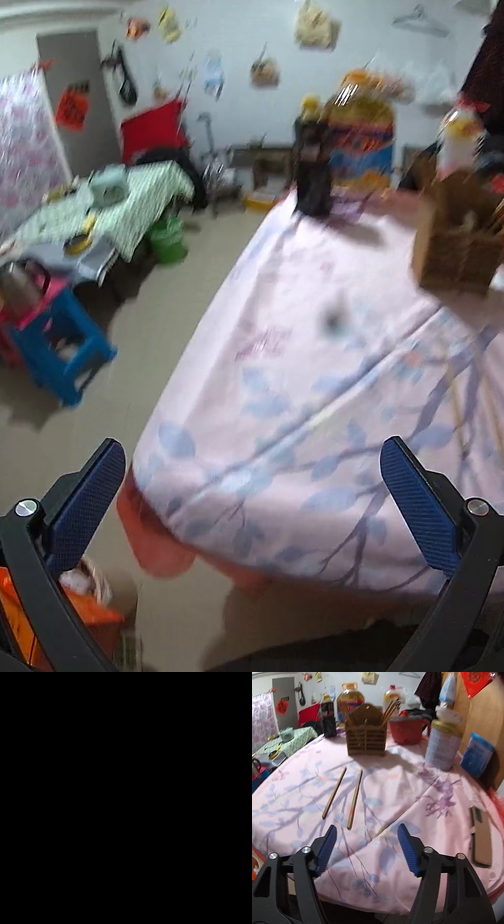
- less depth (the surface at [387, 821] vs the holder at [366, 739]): the surface at [387, 821]
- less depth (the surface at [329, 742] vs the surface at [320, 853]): the surface at [320, 853]
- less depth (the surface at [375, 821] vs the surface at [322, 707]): the surface at [375, 821]
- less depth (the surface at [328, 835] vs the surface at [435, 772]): the surface at [328, 835]
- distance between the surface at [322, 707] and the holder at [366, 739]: 15.0 inches
